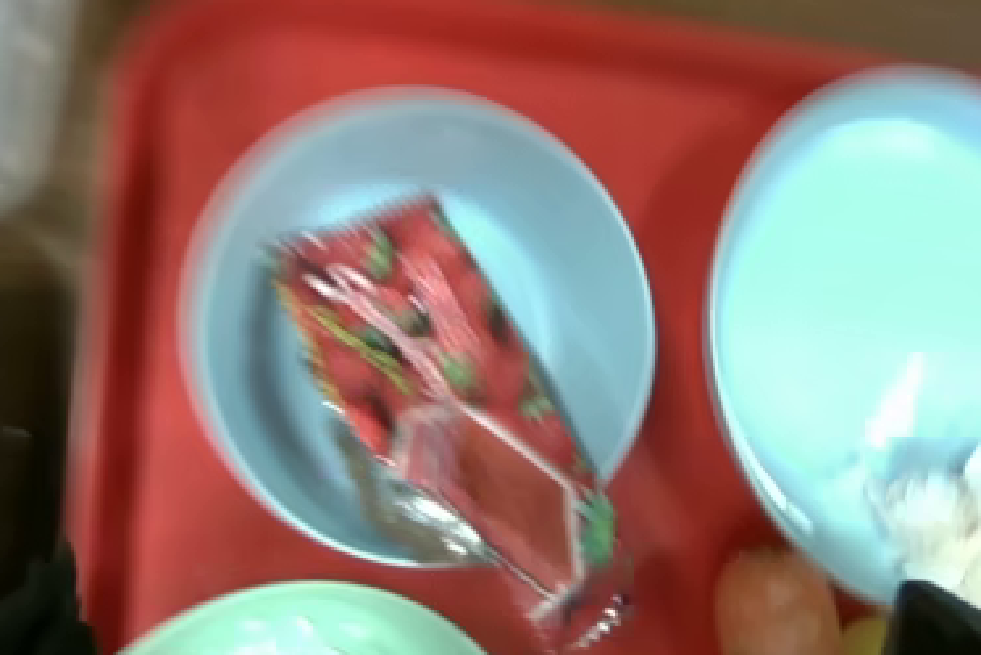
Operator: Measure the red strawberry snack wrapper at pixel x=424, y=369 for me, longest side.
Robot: 13.5 cm
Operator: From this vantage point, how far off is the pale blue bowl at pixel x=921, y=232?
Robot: 31.4 cm
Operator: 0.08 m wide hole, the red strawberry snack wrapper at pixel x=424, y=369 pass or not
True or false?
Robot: True
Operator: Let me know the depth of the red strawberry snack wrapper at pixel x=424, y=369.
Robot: 23.6 cm
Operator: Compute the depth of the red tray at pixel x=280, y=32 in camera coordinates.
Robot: 26.1 cm
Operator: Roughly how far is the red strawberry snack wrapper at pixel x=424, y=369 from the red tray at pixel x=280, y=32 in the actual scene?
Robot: 11.5 cm
